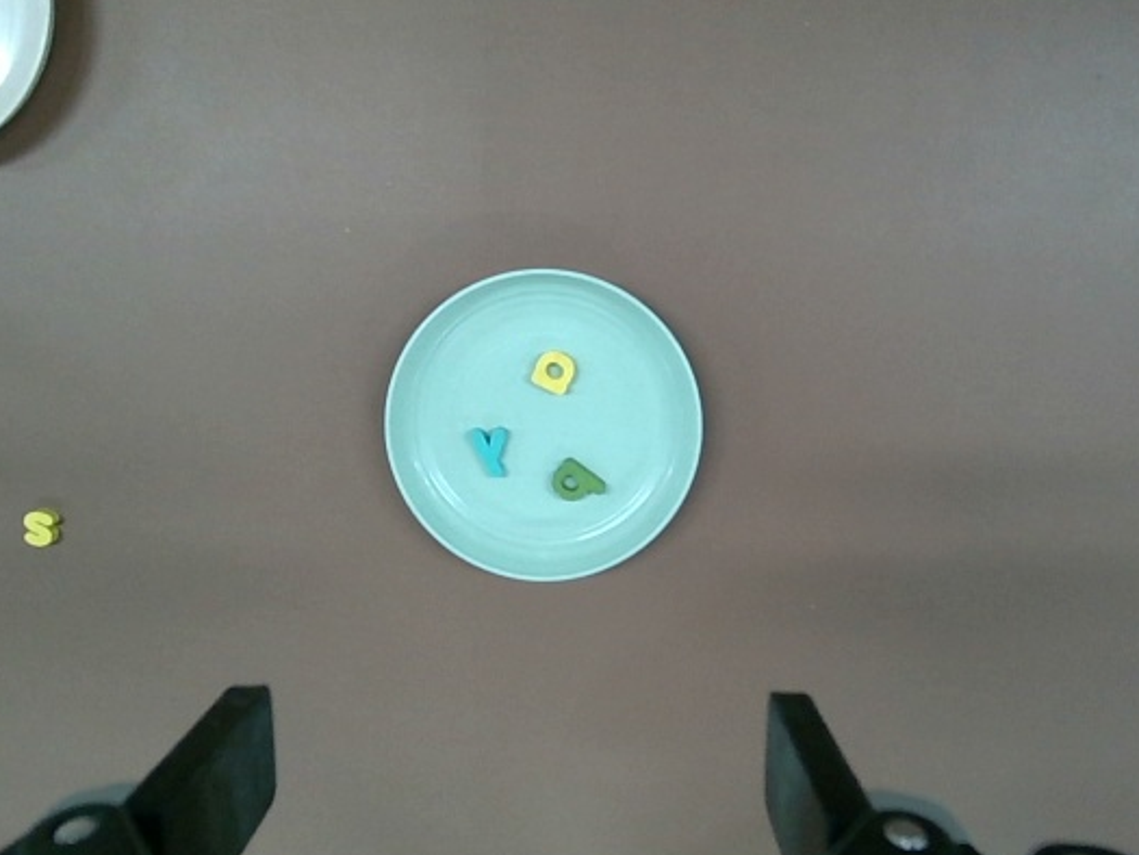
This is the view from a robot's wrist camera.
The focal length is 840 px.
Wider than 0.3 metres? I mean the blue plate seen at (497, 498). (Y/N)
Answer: N
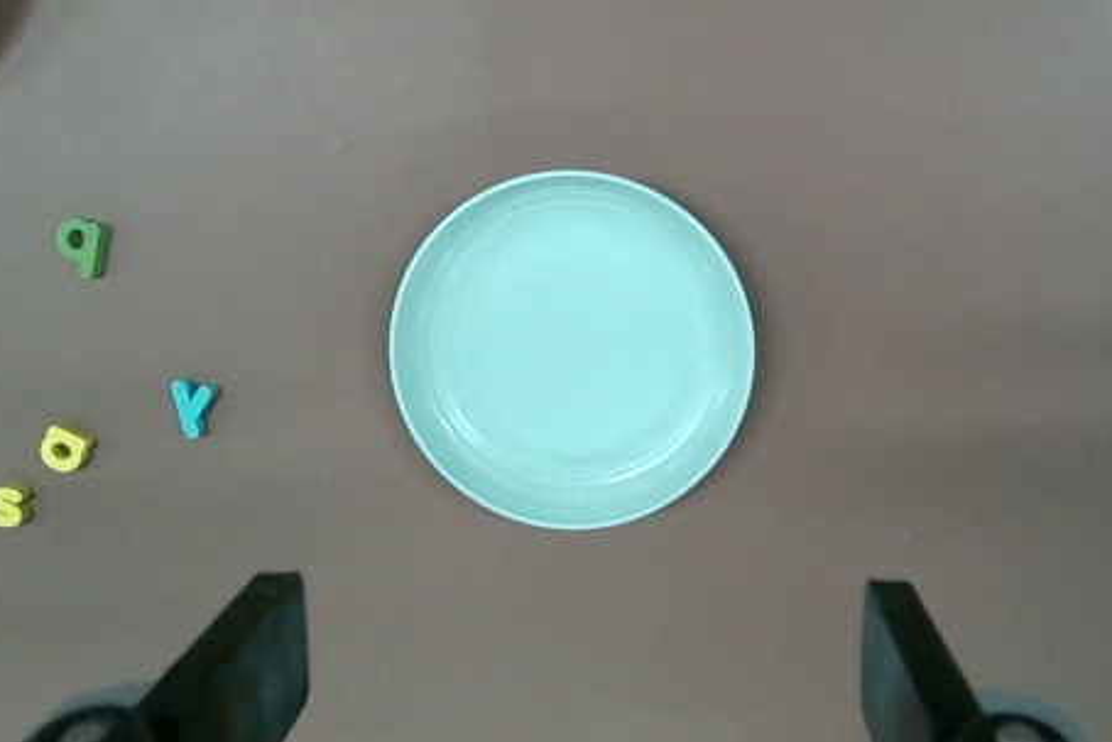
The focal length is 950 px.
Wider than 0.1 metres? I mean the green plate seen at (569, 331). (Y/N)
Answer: Y
